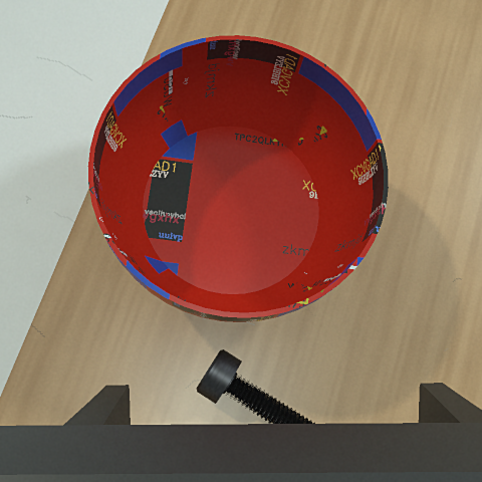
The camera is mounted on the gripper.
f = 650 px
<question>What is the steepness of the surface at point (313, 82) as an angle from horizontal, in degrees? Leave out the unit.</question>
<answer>85</answer>
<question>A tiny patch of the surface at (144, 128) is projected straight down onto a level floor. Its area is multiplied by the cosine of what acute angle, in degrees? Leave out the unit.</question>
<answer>65</answer>
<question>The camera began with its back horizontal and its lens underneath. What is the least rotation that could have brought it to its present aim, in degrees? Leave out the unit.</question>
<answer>16</answer>
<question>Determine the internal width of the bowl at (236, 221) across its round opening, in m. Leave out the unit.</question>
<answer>0.081</answer>
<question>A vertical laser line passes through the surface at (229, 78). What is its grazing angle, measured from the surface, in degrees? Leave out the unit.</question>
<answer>17</answer>
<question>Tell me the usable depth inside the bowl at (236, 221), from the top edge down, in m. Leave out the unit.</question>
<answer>0.035</answer>
